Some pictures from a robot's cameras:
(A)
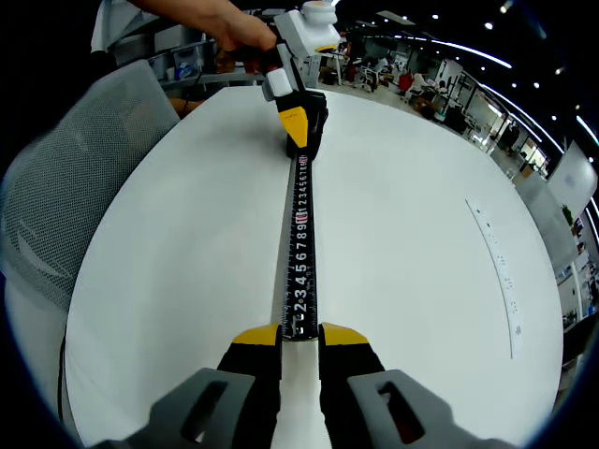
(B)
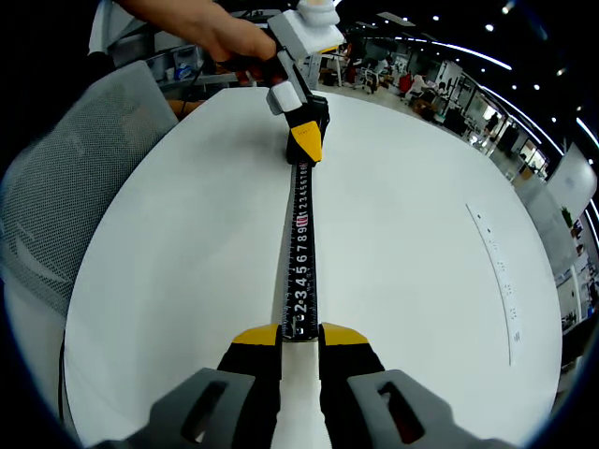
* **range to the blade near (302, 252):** 16.0 cm
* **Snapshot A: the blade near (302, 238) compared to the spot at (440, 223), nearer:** the blade near (302, 238)
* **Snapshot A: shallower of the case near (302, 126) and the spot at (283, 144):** the case near (302, 126)
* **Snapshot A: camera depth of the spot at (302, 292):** 13.4 cm
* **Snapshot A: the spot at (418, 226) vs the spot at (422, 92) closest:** the spot at (418, 226)
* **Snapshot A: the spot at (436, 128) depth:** 51.8 cm
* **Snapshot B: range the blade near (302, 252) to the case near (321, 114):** 16.4 cm
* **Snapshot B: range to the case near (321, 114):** 20.5 cm
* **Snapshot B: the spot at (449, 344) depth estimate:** 13.5 cm
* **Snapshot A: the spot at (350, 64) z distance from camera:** 300.8 cm
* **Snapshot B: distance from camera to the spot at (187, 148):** 25.8 cm
